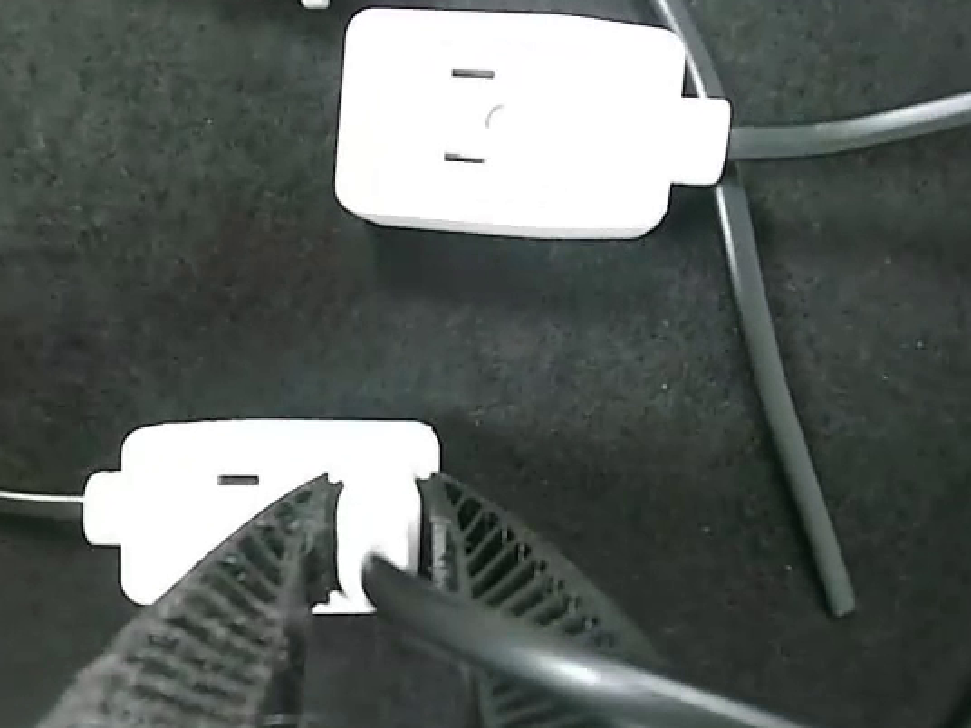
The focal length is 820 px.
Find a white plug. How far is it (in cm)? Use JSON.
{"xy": [491, 122], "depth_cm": 12.0}
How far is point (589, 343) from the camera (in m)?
0.141
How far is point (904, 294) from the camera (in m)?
0.137
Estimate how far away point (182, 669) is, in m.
0.090
